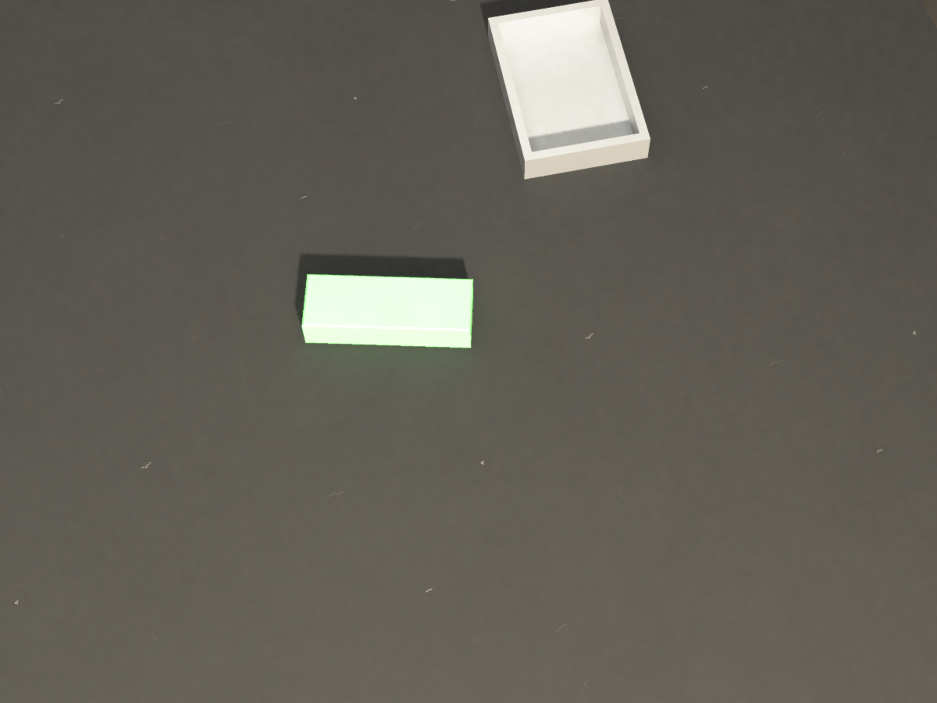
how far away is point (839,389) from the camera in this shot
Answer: Approx. 735 millimeters
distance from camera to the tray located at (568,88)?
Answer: Approx. 814 millimeters
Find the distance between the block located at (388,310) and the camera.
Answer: Approx. 737 millimeters
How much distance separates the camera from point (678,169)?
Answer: Approx. 793 millimeters
